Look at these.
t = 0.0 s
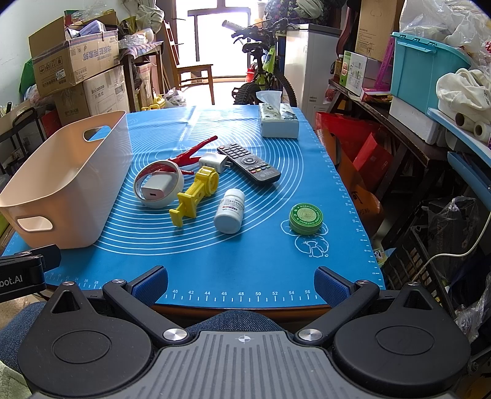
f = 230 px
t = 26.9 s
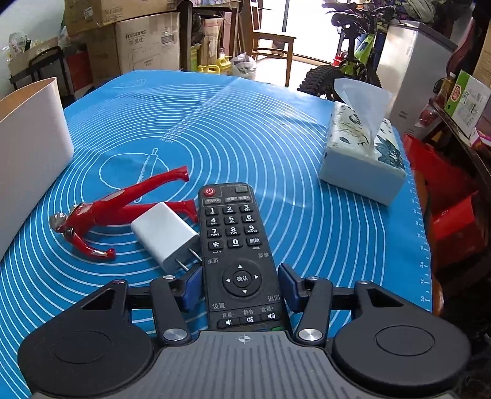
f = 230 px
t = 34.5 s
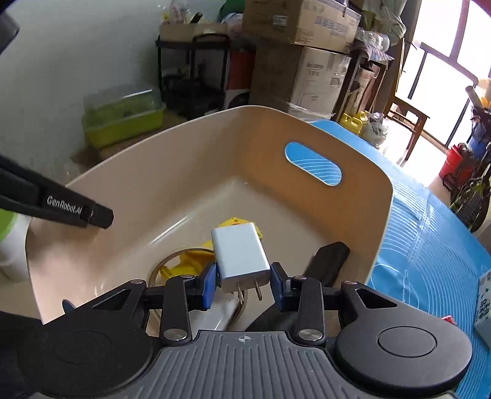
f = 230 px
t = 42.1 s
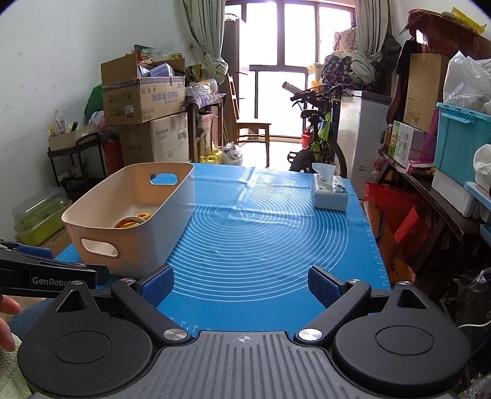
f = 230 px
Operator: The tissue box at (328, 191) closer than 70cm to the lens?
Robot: Yes.
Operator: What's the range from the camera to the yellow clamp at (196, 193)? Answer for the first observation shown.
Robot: ~33.6cm.
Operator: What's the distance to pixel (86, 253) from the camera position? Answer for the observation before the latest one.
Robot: ~17.9cm.
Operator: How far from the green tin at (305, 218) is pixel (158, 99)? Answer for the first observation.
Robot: ~182.3cm.
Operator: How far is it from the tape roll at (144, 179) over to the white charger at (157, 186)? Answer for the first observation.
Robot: ~4.5cm.
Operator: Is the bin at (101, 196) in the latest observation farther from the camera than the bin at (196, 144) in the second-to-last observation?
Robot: Yes.
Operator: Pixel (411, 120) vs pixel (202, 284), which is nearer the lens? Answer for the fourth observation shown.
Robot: Pixel (202, 284).
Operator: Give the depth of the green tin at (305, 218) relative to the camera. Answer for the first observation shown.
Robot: ~31.8cm.
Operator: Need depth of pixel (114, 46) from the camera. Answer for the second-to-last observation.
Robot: ~70.2cm.
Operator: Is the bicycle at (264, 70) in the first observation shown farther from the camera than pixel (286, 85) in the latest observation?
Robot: No.
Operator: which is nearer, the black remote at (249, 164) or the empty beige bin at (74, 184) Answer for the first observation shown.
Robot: The empty beige bin.
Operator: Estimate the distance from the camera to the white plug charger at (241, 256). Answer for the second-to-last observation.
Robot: ~13.6cm.
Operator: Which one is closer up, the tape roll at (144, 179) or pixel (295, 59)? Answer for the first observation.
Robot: The tape roll at (144, 179).
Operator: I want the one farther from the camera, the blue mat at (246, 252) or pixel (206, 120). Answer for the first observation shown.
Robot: Pixel (206, 120).
